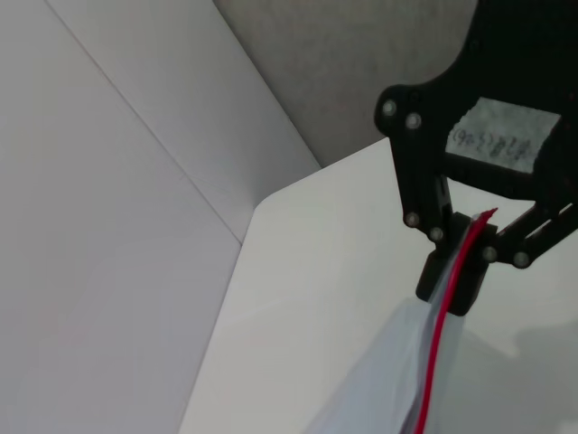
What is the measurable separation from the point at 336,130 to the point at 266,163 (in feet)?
0.483

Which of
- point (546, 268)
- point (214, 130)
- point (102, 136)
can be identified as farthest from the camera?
point (214, 130)

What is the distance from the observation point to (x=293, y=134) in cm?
82.9

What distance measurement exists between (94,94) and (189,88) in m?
0.151

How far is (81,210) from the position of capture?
442 mm

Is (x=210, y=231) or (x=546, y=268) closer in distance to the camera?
(x=546, y=268)

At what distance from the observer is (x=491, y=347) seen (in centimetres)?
32.5

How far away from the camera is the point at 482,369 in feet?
1.044

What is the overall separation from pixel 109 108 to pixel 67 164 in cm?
8.3

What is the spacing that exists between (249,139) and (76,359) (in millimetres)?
393

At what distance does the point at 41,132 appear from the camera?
427mm

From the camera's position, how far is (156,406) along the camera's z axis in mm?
455

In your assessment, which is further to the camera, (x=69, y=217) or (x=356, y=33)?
(x=356, y=33)

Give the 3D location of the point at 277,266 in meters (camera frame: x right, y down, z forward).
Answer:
(-0.005, 0.047, 0.555)

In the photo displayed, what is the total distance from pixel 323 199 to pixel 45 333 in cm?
32.1

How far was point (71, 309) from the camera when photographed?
409 millimetres

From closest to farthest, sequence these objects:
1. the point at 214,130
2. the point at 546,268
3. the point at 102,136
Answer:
1. the point at 546,268
2. the point at 102,136
3. the point at 214,130

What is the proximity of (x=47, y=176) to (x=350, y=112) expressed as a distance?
0.490 metres

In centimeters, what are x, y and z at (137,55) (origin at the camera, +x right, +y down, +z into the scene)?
(-14.5, -16.4, 55.5)

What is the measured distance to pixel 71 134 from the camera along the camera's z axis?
45.4 cm

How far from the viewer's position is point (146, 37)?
57.6cm

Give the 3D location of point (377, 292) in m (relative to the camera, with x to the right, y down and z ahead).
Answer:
(0.073, 0.056, 0.424)

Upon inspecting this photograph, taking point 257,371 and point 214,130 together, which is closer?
point 257,371
